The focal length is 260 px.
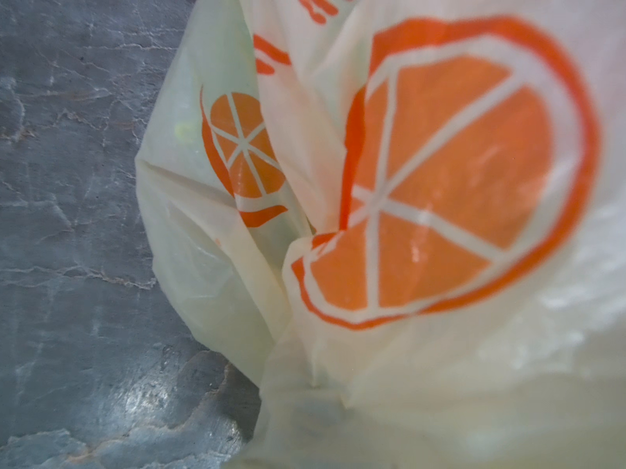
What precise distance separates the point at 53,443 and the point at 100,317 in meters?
0.047

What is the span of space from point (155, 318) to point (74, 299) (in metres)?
0.033

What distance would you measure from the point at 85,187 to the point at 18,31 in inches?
2.91

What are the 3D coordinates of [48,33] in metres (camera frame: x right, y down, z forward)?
(-0.125, -0.089, 0.128)

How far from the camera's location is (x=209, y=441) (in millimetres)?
127

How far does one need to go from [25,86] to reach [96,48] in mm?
34

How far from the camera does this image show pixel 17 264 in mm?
117

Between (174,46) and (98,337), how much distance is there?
13.9 centimetres

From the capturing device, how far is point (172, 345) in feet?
0.419

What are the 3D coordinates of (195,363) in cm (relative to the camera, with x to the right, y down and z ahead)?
(-5.5, 5.7, 12.9)

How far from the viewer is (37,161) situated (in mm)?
122

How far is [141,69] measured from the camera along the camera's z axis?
0.447ft

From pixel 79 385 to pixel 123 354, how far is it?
0.018 meters

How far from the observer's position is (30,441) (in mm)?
113

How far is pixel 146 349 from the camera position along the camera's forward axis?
125 mm

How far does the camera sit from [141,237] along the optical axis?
0.422 ft

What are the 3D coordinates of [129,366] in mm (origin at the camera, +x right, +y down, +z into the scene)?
(-81, 55, 123)

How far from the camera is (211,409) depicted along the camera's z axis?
129mm
